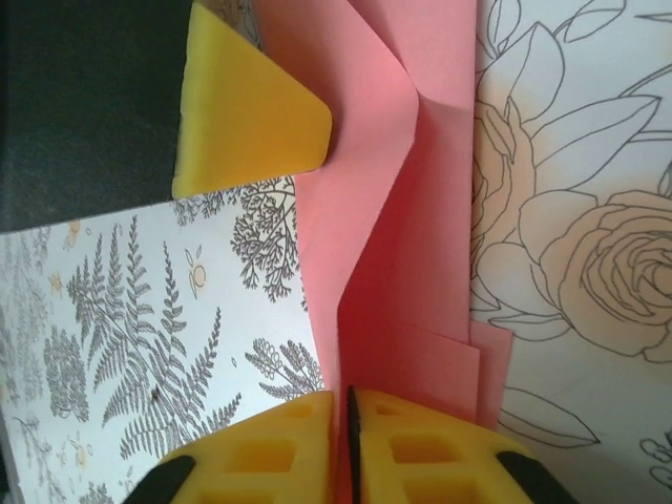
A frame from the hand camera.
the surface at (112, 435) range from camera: 7.3 inches
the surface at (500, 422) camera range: 3.1 inches
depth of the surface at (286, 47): 4.6 inches
